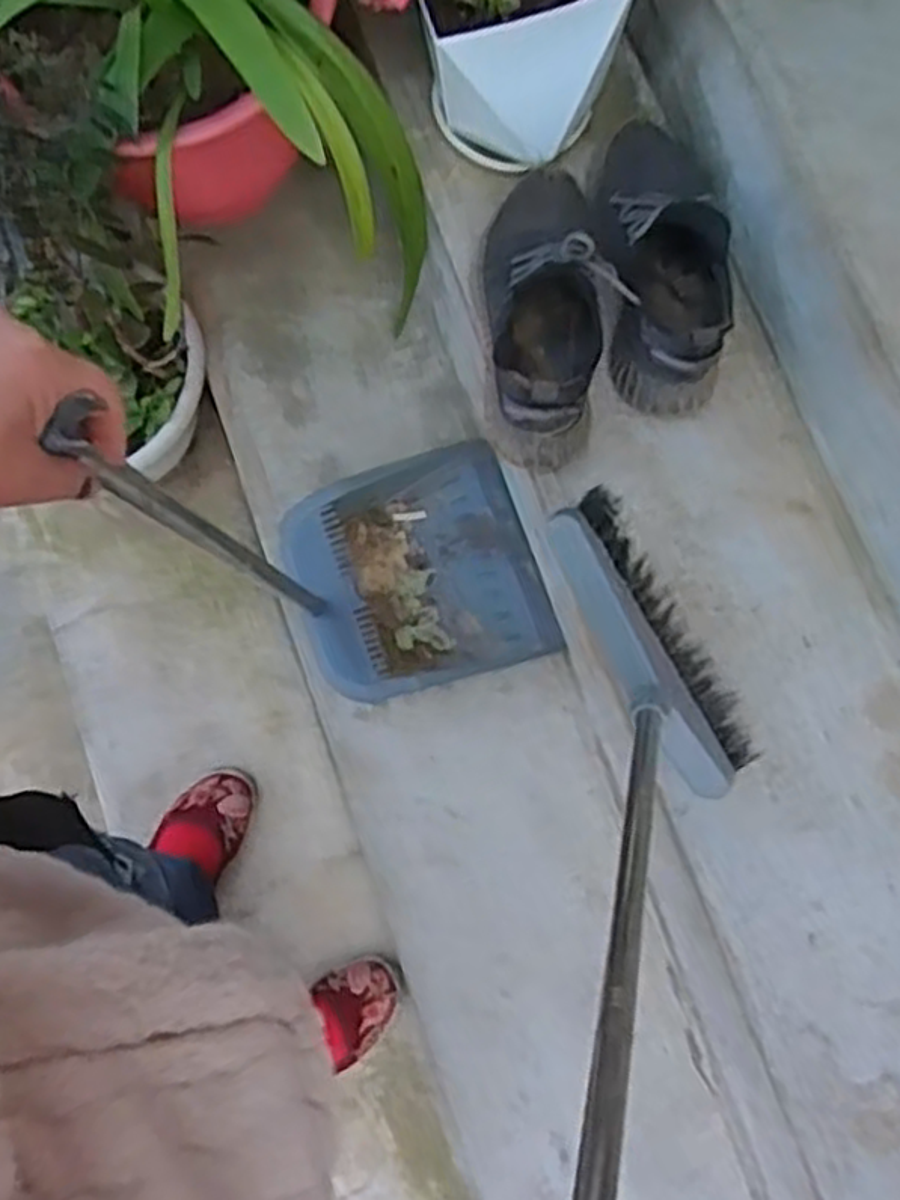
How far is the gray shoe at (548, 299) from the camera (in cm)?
89.4
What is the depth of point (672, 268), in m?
0.84
